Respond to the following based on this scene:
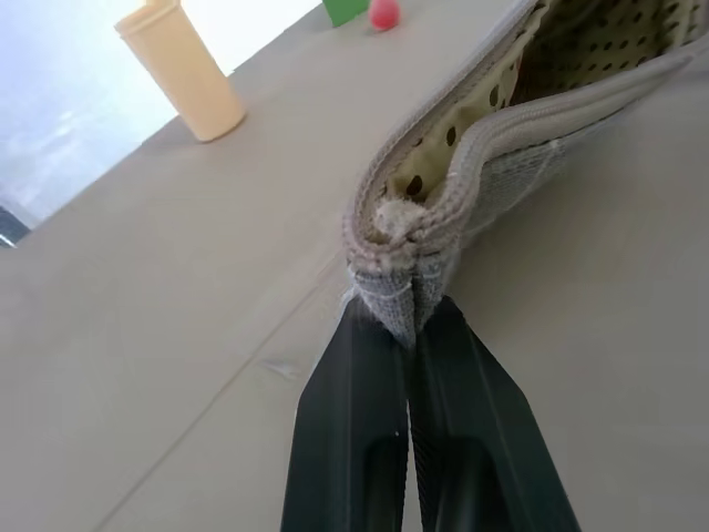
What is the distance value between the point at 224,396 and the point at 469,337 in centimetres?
14.9

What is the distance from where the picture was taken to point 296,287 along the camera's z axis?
21.9 cm

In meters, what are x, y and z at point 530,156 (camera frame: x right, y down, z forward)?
(0.037, -0.024, 0.093)

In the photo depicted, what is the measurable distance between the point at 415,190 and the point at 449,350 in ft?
0.10

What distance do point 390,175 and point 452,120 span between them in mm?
20

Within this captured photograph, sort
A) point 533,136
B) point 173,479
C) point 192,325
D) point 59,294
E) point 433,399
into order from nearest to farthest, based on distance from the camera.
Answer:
1. point 433,399
2. point 533,136
3. point 173,479
4. point 192,325
5. point 59,294

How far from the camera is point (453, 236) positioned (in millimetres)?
68

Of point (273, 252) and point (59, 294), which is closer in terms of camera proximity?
point (273, 252)

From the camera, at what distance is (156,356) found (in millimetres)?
230

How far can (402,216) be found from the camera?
67 mm

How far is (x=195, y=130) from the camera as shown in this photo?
0.43m

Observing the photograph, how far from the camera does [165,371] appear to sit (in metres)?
0.22

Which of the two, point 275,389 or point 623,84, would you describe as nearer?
point 623,84

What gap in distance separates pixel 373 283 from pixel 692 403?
10.0cm

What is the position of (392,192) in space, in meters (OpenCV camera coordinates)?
(0.006, -0.013, 0.077)

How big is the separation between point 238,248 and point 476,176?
215 millimetres

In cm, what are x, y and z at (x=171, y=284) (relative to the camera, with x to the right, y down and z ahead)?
(-11.7, 1.0, 27.5)

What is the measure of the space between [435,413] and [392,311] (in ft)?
0.06

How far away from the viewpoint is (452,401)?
62 millimetres

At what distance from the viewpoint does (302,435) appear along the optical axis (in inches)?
2.42

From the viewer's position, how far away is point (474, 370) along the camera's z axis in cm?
6.5

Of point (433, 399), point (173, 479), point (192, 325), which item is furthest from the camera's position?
point (192, 325)
